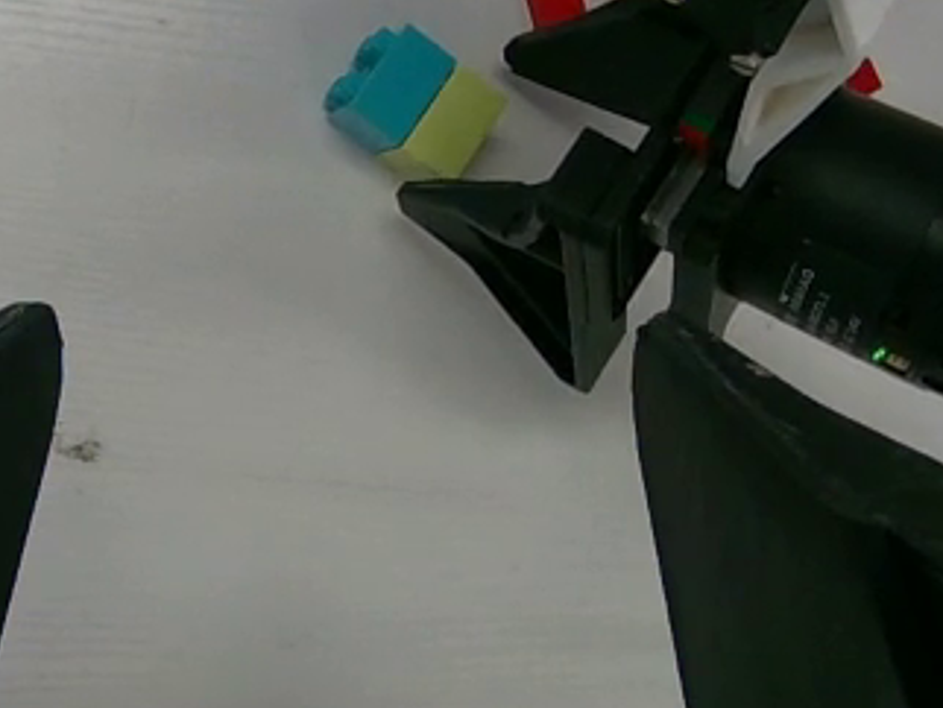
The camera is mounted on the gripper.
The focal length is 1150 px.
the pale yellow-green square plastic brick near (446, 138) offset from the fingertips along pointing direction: 0.147 m
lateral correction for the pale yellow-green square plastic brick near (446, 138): Right
